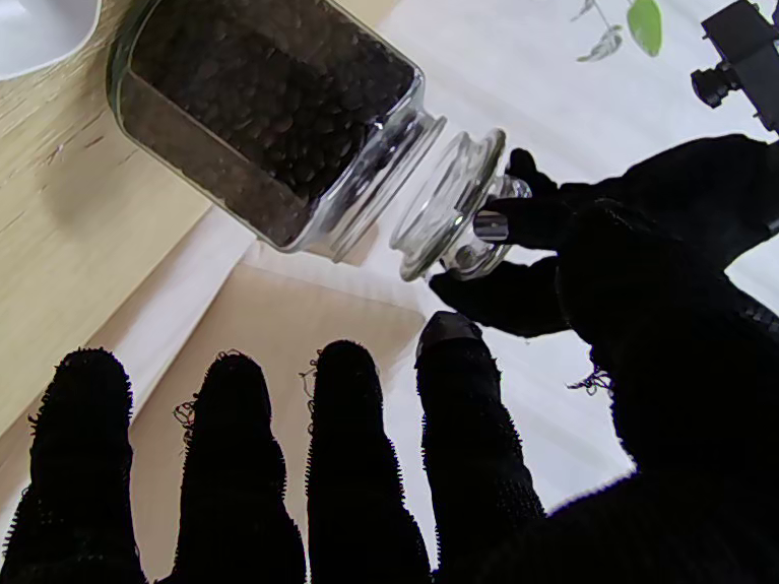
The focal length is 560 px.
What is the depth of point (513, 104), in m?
0.815
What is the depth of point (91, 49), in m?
0.233
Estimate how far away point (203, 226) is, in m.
0.624
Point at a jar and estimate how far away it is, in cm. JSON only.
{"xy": [265, 94], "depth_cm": 23.9}
